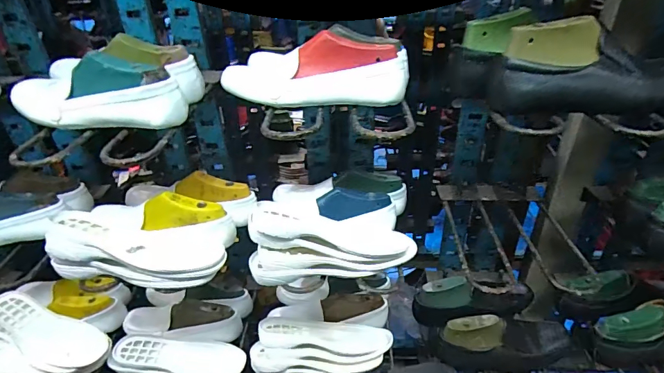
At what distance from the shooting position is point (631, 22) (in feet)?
2.42

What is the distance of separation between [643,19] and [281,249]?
29.74 inches

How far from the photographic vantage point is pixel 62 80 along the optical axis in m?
0.57

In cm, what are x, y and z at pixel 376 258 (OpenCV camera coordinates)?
(6.7, 10.8, 60.2)

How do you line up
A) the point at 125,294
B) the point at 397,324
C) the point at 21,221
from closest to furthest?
the point at 21,221
the point at 125,294
the point at 397,324

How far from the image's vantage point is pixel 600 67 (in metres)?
0.48

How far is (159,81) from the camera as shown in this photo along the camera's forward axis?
1.641ft

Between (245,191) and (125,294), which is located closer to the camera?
(245,191)

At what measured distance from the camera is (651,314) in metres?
0.72

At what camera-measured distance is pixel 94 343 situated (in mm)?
745

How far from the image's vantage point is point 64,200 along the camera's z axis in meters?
0.71

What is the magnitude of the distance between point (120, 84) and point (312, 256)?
1.144ft

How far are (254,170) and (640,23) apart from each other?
111.6 centimetres

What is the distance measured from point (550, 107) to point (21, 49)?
0.87 m

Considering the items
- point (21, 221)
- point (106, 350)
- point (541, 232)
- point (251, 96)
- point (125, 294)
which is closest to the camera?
point (251, 96)

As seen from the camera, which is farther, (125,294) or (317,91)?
(125,294)

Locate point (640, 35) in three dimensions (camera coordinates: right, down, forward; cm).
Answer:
(56.1, -27.6, 73.2)

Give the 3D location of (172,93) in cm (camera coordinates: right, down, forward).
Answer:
(-20.3, -11.8, 51.4)

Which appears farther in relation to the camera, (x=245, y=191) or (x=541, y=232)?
(x=541, y=232)

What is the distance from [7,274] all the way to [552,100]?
87.1 centimetres

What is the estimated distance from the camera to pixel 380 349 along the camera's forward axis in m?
0.75

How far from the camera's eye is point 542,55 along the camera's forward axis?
1.721 feet

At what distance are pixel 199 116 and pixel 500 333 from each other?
0.70 meters
